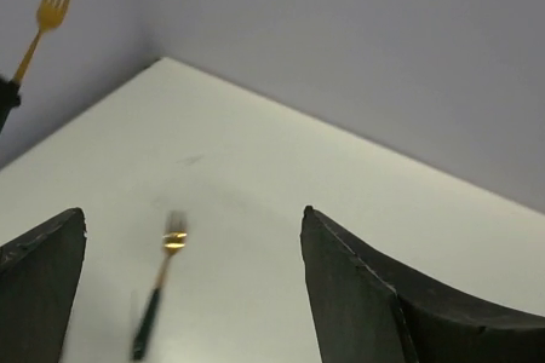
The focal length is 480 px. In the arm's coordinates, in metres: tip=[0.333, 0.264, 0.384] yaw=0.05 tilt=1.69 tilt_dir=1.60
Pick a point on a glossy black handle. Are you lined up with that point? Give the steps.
Glossy black handle: at (143, 335)
Spot straight below the gripper: below the picture
Gap right in the picture ≈ -0.128 m
Gap up in the picture ≈ 0.149 m
Picture right, in the arm's axes = (cos(yaw), sin(yaw)) = (cos(0.05), sin(0.05)) = (0.999, 0.050)
Picture up, in the arm's axes = (-sin(yaw), cos(yaw)) = (-0.050, 0.999)
Move = gap right × picture right + gap up × picture up = -0.128 × (0.999, 0.050) + 0.149 × (-0.050, 0.999) = (-0.135, 0.142) m
Goal = tip + move = (0.333, 0.264) + (-0.135, 0.142) = (0.198, 0.406) m
Length of the move = √((-0.135)² + 0.142²) = 0.196 m
Lined up (within 0.02 m)? 0.196 ≥ 0.02, so no
